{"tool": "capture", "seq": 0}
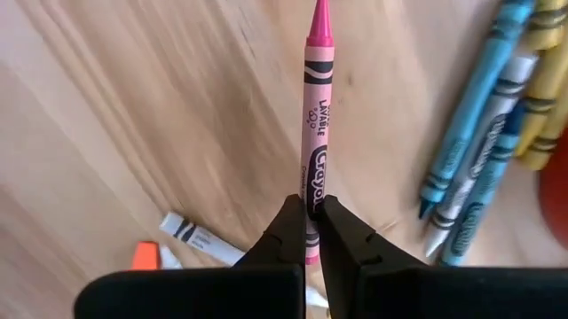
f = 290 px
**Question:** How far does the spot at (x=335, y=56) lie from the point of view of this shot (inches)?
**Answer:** 4.2

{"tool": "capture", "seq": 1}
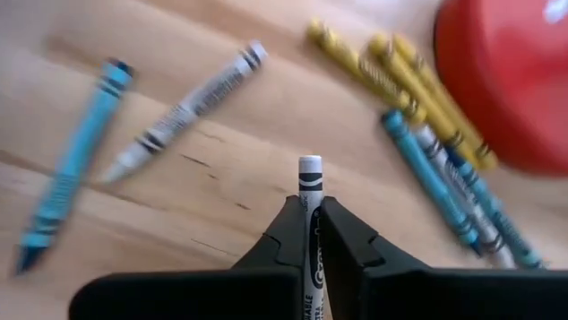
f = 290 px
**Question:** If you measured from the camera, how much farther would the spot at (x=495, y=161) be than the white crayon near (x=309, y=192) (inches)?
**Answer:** 2.4

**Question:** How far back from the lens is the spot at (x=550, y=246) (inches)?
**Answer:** 6.5

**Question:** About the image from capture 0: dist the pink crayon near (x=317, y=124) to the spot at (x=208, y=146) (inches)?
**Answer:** 1.9

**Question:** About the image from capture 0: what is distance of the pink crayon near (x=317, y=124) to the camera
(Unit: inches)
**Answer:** 3.5

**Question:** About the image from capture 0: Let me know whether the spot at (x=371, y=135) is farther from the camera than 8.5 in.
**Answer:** no

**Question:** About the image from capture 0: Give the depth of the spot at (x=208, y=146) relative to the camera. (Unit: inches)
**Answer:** 4.5

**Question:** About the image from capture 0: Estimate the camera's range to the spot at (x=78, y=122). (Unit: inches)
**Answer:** 4.3

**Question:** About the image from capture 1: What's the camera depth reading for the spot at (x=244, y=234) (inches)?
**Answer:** 5.3

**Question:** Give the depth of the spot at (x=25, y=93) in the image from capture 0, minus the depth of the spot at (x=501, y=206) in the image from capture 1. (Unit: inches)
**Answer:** -2.2

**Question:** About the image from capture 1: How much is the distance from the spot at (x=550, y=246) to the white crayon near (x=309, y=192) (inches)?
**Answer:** 6.5

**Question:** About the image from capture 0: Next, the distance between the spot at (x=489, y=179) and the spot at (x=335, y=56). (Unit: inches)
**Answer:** 3.3

